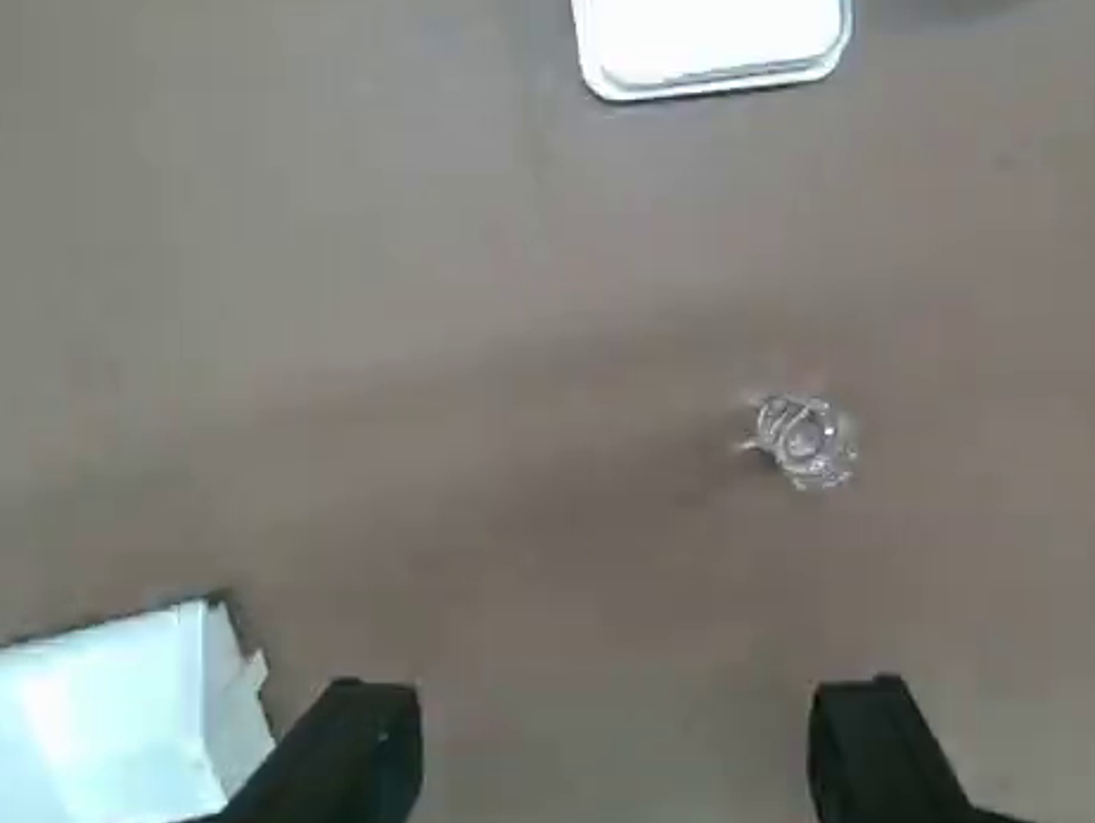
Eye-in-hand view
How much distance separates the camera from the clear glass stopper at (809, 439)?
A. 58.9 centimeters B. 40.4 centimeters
A
